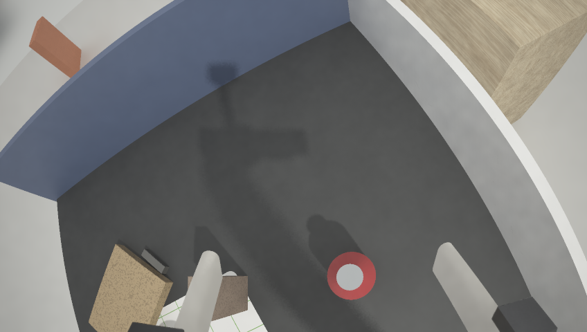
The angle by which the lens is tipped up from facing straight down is 23 degrees.
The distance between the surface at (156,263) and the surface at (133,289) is 3.0in.
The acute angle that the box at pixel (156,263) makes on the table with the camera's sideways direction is 30 degrees.
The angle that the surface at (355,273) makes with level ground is 0 degrees.
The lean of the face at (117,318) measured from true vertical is 90 degrees.
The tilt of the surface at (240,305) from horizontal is 90 degrees.
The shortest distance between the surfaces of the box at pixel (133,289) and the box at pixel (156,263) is 0.2in.
